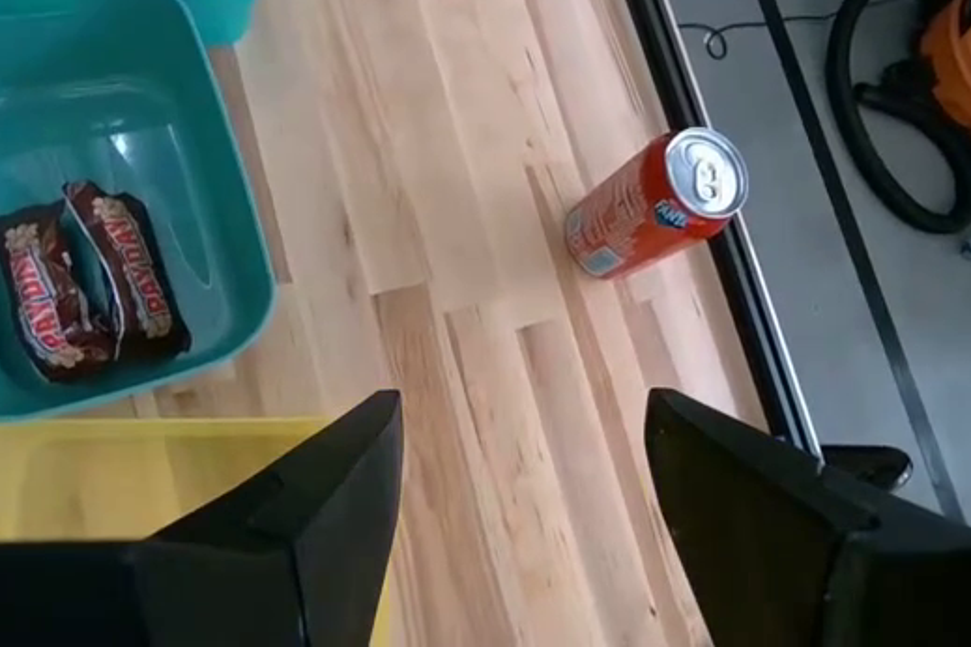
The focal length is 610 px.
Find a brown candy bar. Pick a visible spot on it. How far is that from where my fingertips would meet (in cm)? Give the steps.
Where the fingertips would meet: at (534, 414), depth ≈ 10.9 cm
Brown candy bar: at (66, 345), depth ≈ 30.0 cm
Forward = object depth − fingertip depth = 30.0 − 10.9 = 19.1 cm
Right of the fingertips ≈ -21.5 cm
Down from the fingertips ≈ -0.2 cm
Total distance = √(forward² + right² + down²) = √(19.1² + (-21.5)² + (-0.2)²) = 28.8 cm
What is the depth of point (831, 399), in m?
1.655
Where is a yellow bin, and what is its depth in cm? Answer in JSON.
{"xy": [55, 479], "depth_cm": 31.2}
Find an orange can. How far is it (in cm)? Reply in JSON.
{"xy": [670, 199], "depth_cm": 33.3}
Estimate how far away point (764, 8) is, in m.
1.877
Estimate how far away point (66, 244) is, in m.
0.311
